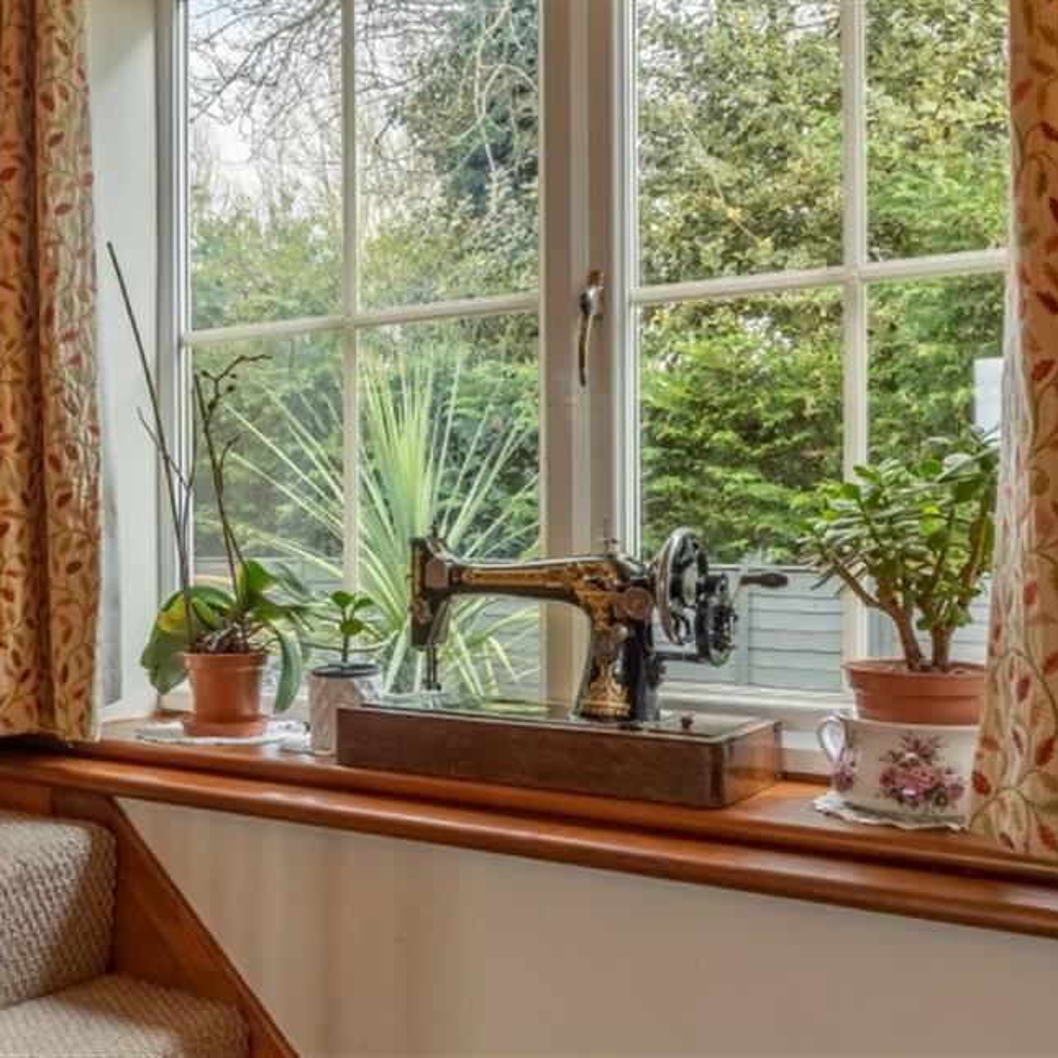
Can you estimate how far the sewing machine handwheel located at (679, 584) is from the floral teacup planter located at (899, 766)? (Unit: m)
0.282 m

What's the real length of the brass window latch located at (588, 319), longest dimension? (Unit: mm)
130 mm

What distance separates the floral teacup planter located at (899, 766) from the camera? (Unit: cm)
215.3 cm

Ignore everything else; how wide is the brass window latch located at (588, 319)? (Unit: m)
0.030 m

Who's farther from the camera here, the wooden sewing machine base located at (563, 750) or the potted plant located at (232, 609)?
The potted plant

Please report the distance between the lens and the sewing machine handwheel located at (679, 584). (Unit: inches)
88.6 in

